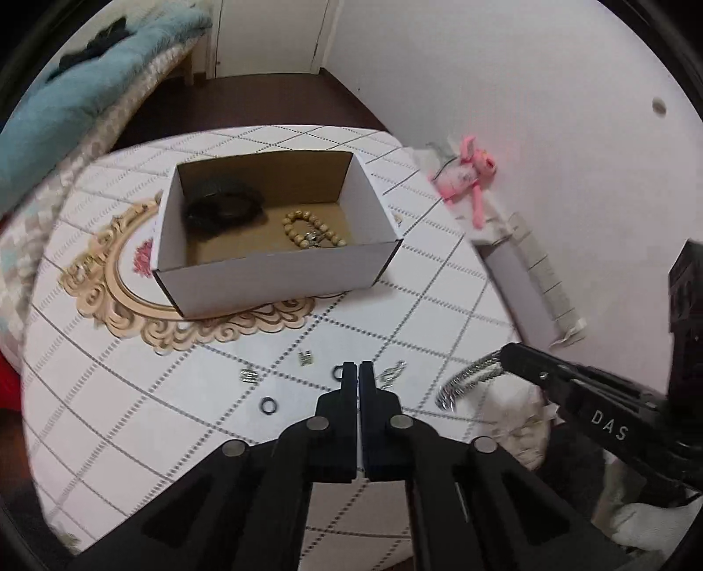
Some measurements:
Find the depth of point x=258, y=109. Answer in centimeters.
118.9 cm

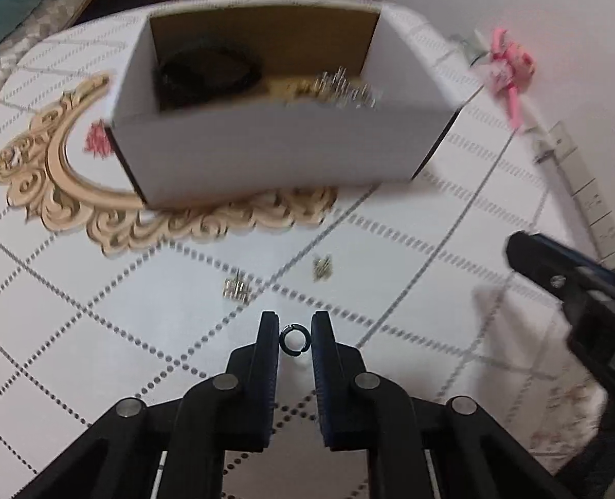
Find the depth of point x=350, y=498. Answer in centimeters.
12.7 cm

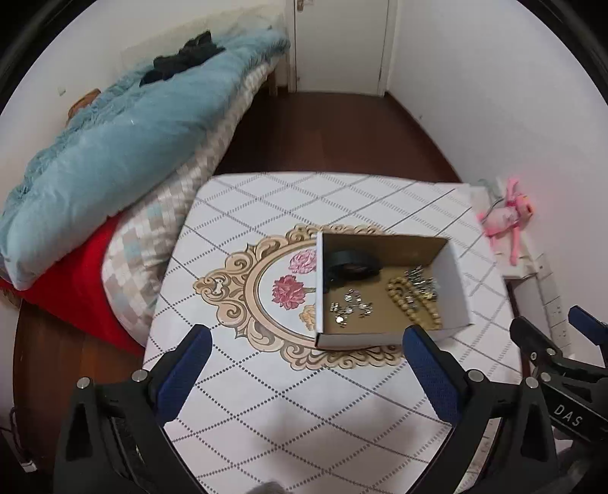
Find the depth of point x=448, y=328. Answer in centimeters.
20.8 cm

